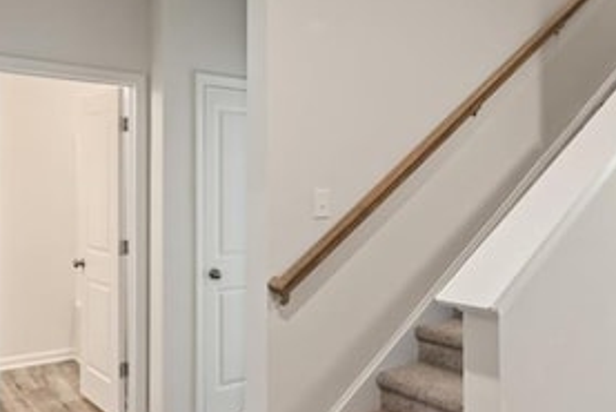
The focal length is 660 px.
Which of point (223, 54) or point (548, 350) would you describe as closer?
point (548, 350)

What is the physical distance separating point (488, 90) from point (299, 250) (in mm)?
1304

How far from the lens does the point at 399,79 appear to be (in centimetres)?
300

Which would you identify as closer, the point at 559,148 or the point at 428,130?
the point at 428,130

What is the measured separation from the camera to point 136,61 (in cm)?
361

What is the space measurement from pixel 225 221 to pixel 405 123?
49.9 inches

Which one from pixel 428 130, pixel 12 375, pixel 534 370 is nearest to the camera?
pixel 534 370

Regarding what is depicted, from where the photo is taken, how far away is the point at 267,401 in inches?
99.8

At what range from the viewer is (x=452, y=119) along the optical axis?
307cm

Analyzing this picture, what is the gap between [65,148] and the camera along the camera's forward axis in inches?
210

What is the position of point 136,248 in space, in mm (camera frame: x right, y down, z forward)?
(-956, 243, 3676)

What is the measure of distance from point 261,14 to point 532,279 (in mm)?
1517

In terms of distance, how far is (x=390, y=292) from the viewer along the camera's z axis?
2.94 metres

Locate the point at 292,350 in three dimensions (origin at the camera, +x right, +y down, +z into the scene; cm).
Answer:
(-6, 58, 261)

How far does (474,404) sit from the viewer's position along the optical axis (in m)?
1.65

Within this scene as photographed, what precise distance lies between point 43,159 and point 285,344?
11.3 ft

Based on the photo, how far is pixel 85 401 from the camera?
423 cm

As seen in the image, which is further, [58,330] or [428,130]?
[58,330]

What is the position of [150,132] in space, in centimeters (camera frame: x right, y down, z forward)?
(-87, -40, 365)

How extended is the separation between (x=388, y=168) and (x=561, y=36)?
156 cm

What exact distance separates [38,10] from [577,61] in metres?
2.96

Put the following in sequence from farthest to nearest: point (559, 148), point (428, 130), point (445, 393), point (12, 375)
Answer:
point (12, 375), point (559, 148), point (428, 130), point (445, 393)

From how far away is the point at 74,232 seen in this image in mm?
5401
